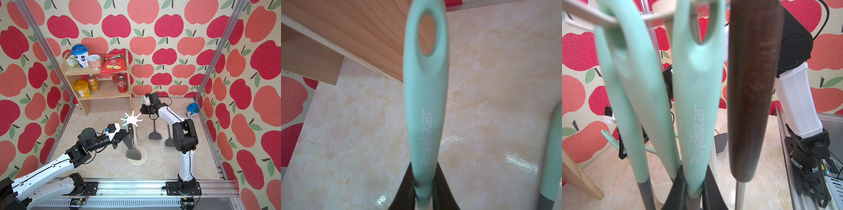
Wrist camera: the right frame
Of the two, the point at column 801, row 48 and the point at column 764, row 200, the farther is the point at column 764, row 200.
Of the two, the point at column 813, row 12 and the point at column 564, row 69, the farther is the point at column 813, row 12.
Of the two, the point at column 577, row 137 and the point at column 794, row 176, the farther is the point at column 577, row 137.
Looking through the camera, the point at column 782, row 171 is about 399 millimeters away.
